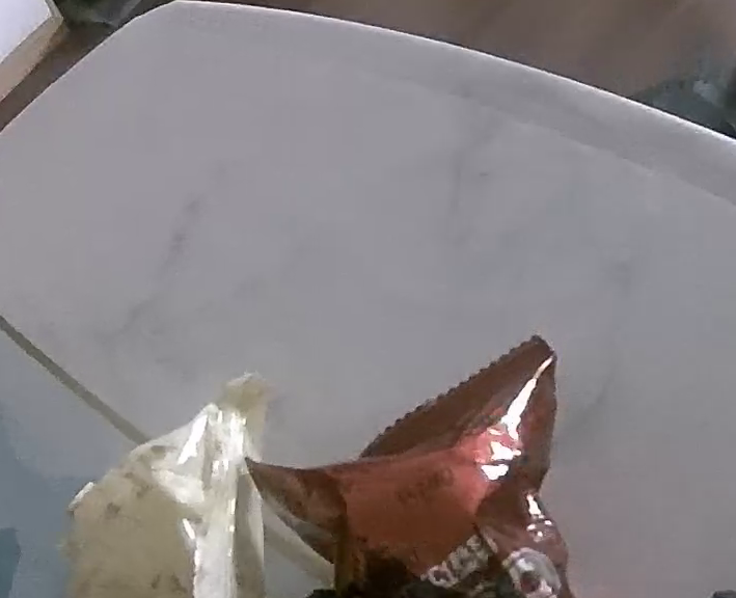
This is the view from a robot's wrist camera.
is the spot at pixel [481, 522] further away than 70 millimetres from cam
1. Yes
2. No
1.

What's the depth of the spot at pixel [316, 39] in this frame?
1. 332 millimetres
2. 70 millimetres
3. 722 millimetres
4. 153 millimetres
1.

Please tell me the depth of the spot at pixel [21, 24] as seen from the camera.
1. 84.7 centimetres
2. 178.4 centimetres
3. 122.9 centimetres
2.

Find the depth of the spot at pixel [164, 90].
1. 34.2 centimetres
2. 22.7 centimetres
1.

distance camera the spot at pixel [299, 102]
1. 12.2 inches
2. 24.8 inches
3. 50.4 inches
1.

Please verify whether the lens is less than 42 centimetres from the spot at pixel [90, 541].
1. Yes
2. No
1.

